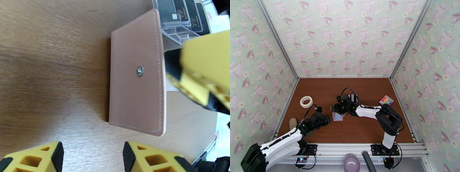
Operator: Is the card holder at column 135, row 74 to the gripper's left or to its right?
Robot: To grasp the card holder at column 135, row 74, the jaws have to slide right.
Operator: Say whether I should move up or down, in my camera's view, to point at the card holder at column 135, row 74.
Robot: In the camera picture, the vertical way to aim at the card holder at column 135, row 74 is up.
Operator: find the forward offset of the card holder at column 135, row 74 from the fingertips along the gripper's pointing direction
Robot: Measured along the approach axis, the fingertips are short of the card holder at column 135, row 74 by 0.05 m.
